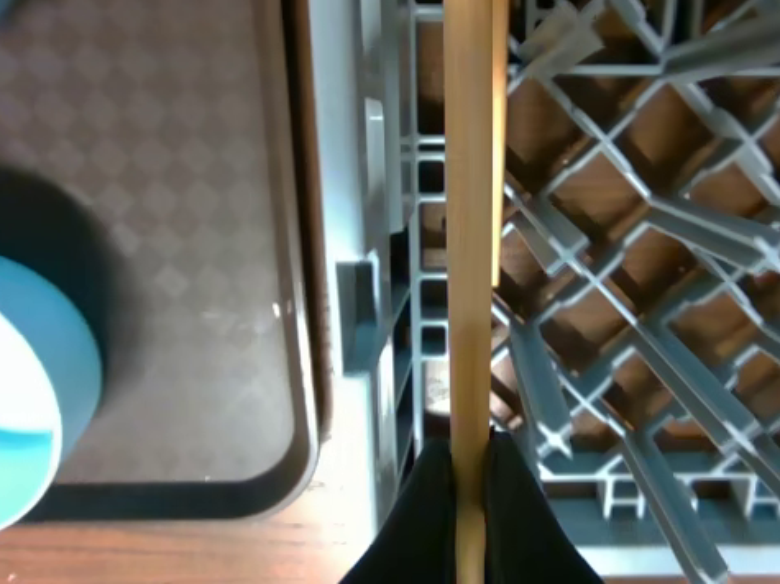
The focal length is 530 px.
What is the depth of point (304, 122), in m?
0.211
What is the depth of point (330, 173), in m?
0.122
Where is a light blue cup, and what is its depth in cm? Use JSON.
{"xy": [28, 425], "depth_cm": 24.7}
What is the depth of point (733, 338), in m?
0.240
